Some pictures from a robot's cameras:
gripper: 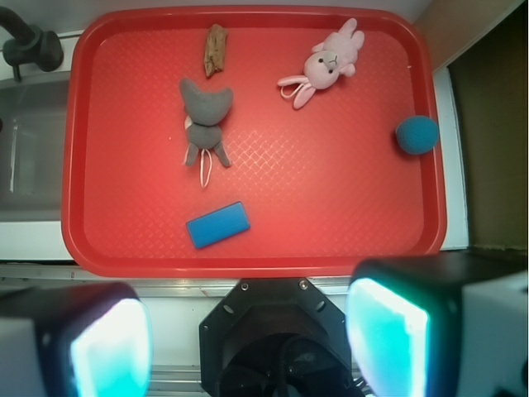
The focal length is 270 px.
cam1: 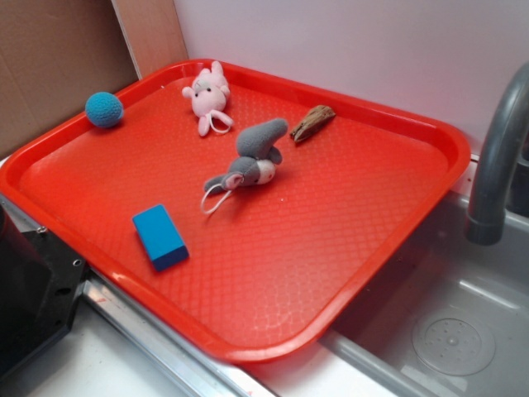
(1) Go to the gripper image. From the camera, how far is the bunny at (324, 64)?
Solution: Depth: 29.3 centimetres.
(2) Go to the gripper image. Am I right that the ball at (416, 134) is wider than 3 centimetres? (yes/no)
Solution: Yes.
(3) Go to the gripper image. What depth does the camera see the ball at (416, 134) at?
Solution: Looks like 28.8 centimetres.
